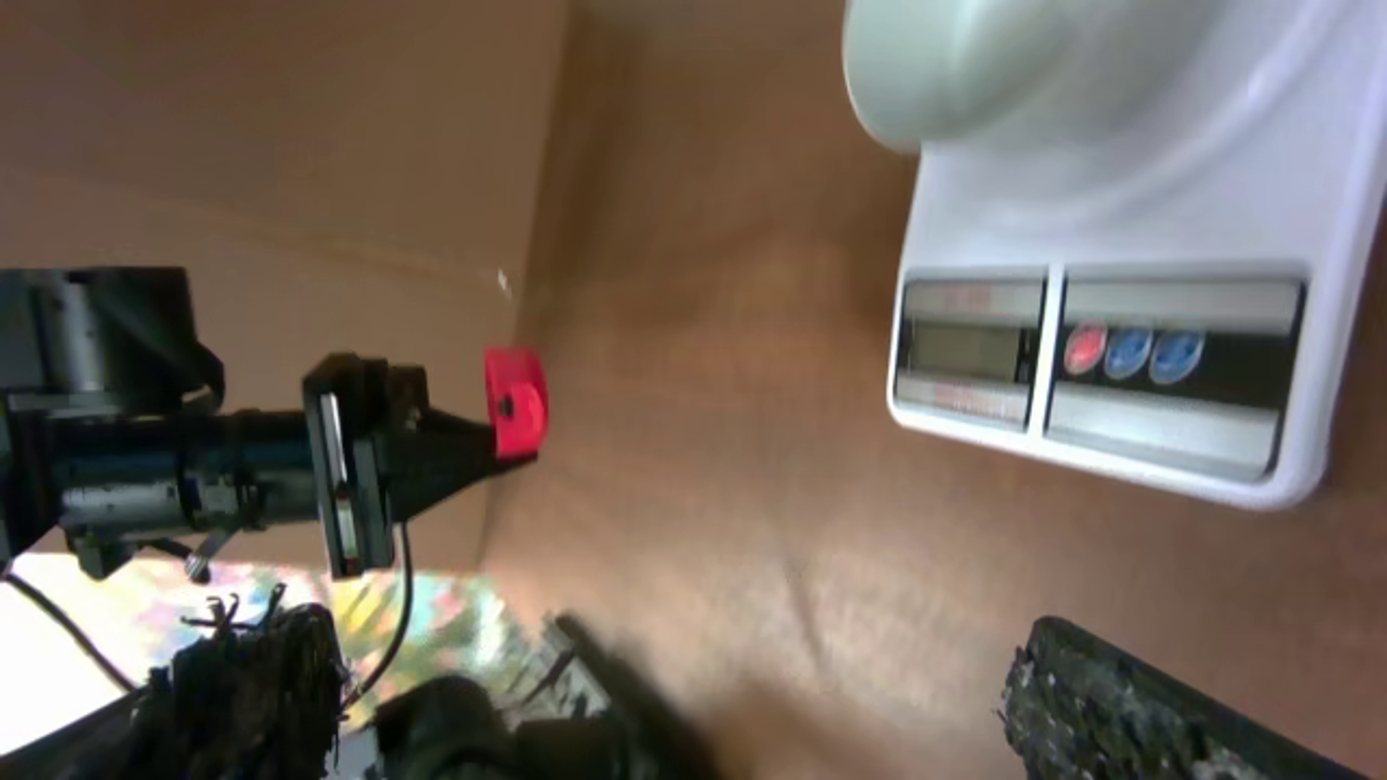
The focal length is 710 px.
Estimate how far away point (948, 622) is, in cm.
28.4
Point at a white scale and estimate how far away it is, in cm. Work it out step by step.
Location: (1143, 213)
Endpoints: (904, 254), (1368, 254)
Apparent size = 1368 − 904 = 464 px
True size ≈ 14.9 cm
Distance = focal length × true size ÷ apparent size = 710 × 14.9 ÷ 464 = 22.8 cm
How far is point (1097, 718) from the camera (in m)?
0.08
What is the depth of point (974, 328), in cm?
26.9
